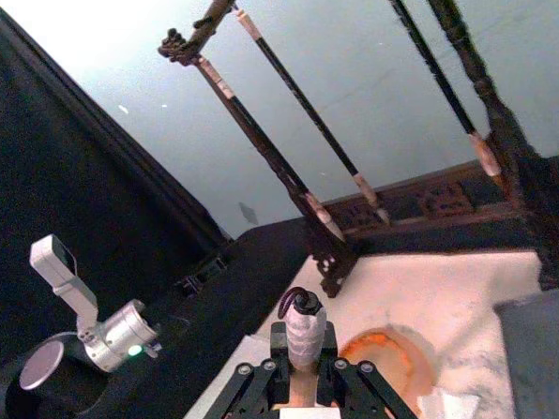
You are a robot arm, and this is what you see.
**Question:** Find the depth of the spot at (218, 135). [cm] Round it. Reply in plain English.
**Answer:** The camera sees the spot at (218, 135) at a depth of 80 centimetres.

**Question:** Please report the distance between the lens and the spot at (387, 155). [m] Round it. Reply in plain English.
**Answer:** In this image, the depth of the spot at (387, 155) is roughly 0.56 metres.

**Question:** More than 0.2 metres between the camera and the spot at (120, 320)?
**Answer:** yep

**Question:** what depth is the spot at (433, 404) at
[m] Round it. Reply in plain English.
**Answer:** The spot at (433, 404) lies at roughly 0.27 metres from the camera.

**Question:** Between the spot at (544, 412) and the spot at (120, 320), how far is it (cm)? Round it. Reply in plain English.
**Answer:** As the crow flies, the spot at (120, 320) to the spot at (544, 412) is 42 centimetres.

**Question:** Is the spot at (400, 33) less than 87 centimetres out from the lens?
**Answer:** yep

